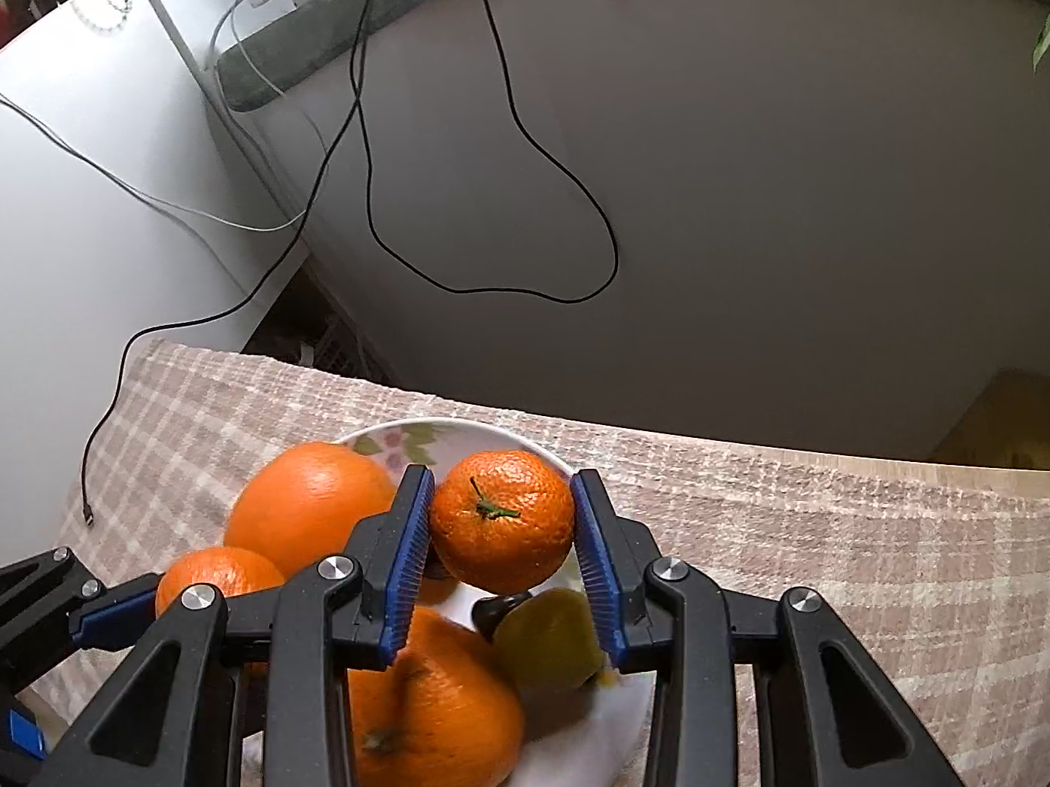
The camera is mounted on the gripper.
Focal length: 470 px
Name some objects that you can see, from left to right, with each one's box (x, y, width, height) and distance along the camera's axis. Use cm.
- large orange fruit: [155, 547, 131, 69]; 8.9 cm
- large orange fruit: [224, 442, 171, 135]; 13.1 cm
- large orange fruit: [430, 451, 144, 143]; 10.1 cm
- yellow green fruit: [493, 588, 111, 103]; 11.2 cm

